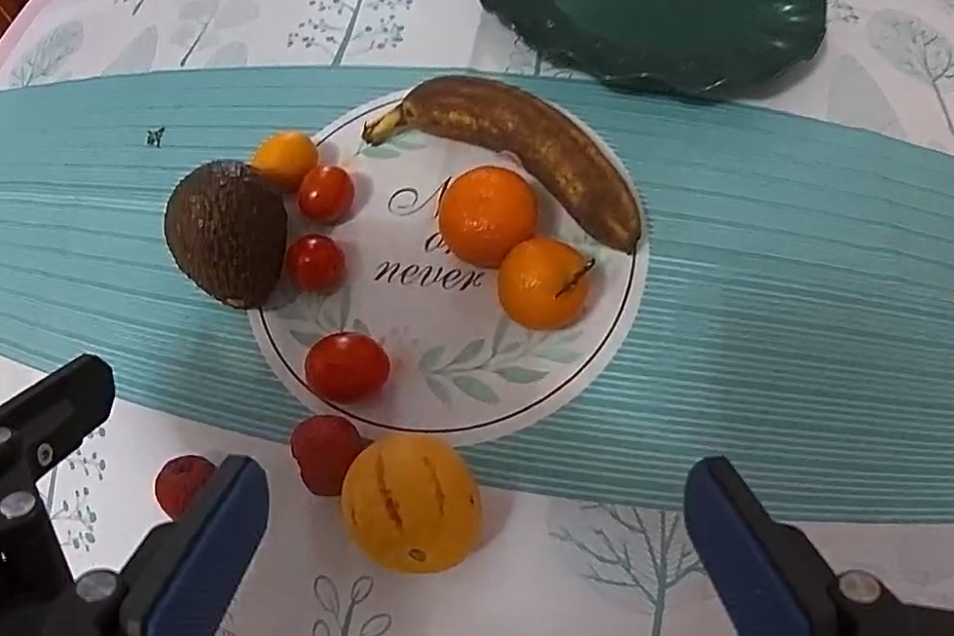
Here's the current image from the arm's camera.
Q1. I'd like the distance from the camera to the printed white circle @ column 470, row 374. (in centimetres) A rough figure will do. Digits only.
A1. 26

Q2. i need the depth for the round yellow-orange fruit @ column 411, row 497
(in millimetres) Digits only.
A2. 196

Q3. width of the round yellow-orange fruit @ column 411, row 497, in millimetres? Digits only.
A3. 50

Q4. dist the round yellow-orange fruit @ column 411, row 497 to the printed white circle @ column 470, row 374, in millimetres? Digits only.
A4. 79

